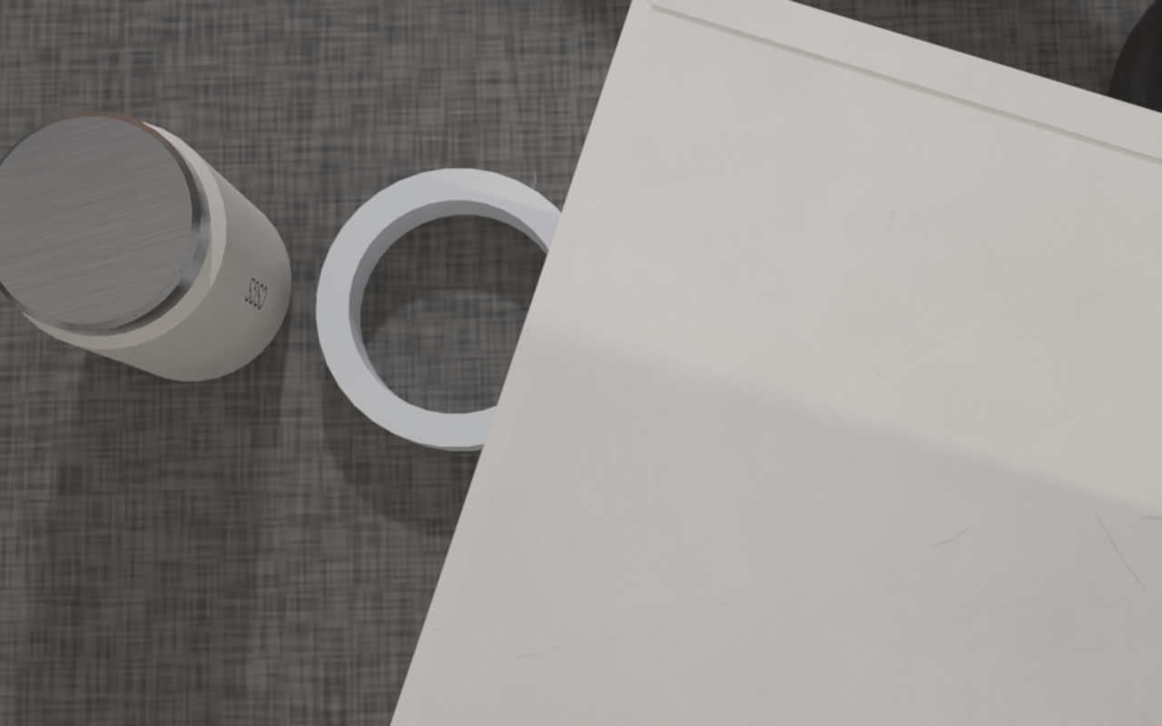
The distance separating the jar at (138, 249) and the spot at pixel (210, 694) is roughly 18.2 cm.
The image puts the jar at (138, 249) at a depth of 44.5 cm.
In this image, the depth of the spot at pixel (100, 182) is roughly 44.7 cm.
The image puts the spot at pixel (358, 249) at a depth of 53.8 cm.
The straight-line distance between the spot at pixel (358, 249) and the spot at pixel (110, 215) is 10.9 cm.
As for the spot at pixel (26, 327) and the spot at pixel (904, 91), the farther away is the spot at pixel (26, 327).
